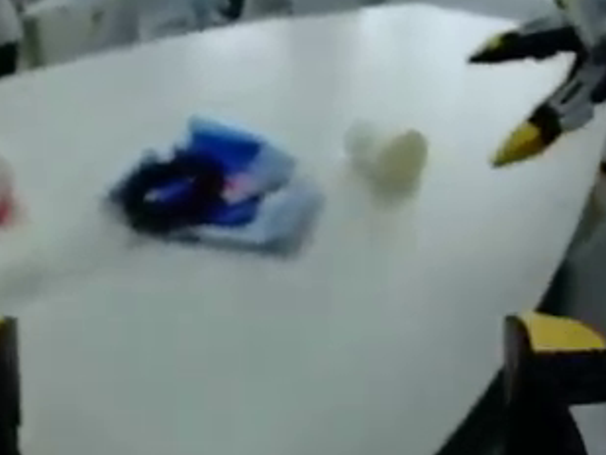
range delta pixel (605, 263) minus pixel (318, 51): -683 mm
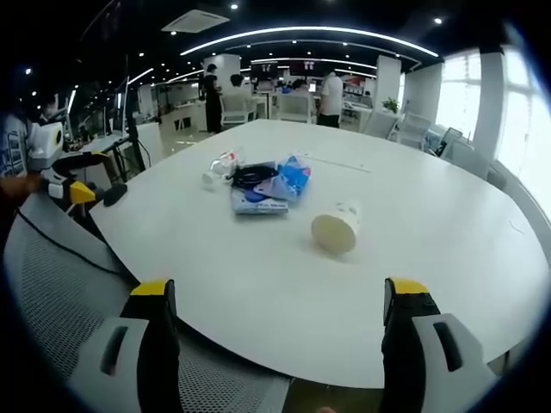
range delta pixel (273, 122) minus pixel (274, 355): 943 mm
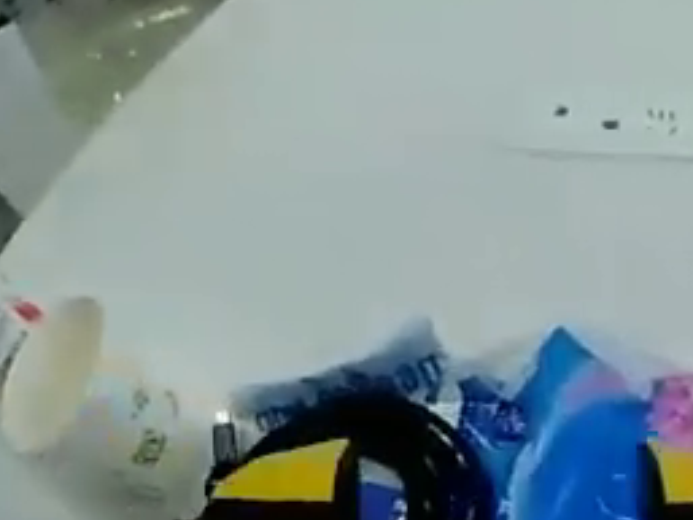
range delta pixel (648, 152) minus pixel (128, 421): 52 mm
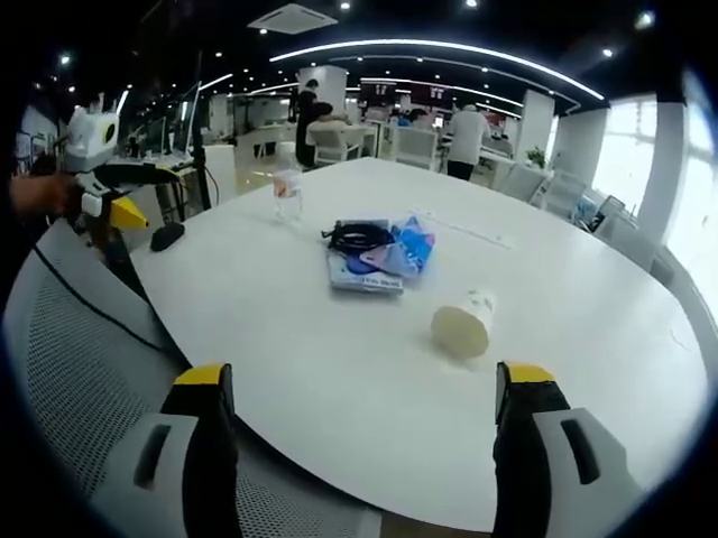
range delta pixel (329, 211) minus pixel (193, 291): 267 mm
